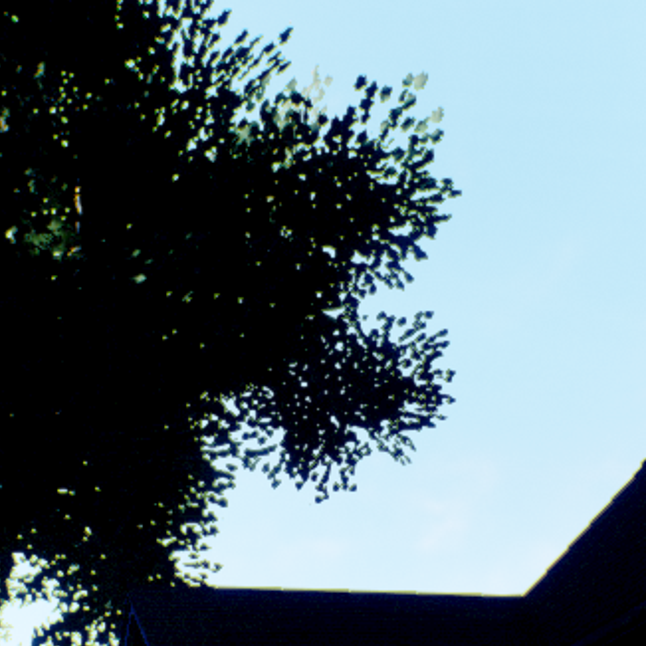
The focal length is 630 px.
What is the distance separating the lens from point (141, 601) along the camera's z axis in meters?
9.12

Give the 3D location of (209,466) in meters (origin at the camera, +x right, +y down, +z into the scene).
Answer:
(-3.50, 4.44, 18.80)

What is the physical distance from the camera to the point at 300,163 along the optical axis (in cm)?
1596

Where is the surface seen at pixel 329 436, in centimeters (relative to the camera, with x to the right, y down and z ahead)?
(15, 305, 1632)

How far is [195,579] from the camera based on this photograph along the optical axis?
18.7 m

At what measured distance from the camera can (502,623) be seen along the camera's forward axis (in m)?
10.5

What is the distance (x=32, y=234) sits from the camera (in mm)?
18280

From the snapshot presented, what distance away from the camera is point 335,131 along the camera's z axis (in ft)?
48.9

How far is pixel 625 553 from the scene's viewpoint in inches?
374

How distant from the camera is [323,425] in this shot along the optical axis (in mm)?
16552

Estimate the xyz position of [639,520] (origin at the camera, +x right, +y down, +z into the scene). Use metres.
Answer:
(5.31, 3.37, 10.43)

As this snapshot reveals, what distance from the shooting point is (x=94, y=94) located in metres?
17.2

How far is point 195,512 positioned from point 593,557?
12.3 m
